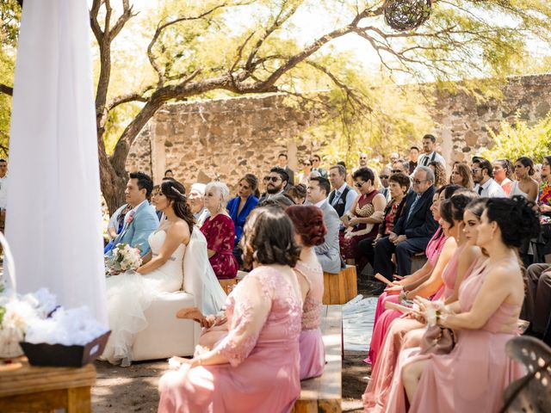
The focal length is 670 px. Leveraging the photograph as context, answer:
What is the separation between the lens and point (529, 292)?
566 cm

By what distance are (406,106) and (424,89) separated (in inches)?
33.5

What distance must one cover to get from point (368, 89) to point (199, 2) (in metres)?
3.39

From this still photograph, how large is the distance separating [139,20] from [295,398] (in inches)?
418

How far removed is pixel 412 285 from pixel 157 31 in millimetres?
8441

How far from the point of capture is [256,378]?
3.02m

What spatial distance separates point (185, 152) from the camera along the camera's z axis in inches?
670

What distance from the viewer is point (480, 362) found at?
314 centimetres

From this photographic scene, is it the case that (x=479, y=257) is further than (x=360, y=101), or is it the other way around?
(x=360, y=101)

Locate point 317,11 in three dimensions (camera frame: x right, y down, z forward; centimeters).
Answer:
(69, -324, 1114)

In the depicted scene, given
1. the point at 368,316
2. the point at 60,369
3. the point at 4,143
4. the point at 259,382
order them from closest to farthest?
the point at 60,369 → the point at 259,382 → the point at 368,316 → the point at 4,143

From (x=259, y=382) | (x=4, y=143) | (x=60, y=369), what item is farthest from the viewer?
(x=4, y=143)

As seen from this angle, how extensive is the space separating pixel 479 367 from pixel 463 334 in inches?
7.4

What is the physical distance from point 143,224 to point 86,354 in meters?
3.84

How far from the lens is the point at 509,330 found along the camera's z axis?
10.5 ft

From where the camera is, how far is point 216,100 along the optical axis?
1677cm

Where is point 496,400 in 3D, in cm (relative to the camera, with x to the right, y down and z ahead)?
(102, 90, 311)

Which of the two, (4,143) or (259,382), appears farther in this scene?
(4,143)

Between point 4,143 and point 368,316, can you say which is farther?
point 4,143

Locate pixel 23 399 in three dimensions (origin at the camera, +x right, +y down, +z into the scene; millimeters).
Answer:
(-907, 696, 2410)

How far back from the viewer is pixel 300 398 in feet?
10.5

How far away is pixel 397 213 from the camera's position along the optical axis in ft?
25.4

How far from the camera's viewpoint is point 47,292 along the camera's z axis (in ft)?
9.10
